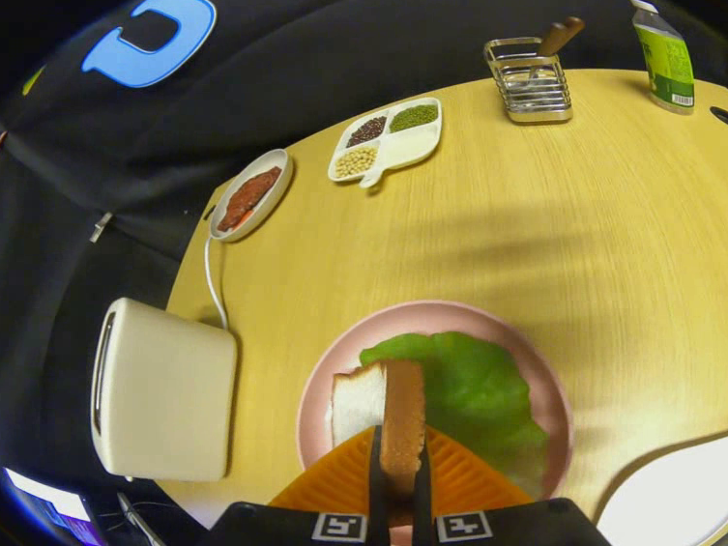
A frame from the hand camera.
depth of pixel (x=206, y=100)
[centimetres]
49.8 cm
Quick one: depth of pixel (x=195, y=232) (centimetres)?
68.9 cm
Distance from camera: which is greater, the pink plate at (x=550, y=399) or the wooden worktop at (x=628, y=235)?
The wooden worktop
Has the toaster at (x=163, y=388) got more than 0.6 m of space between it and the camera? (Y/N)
N
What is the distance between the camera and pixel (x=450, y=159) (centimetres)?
31.9 cm
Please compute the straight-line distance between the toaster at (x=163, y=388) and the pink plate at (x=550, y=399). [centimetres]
33.0 cm
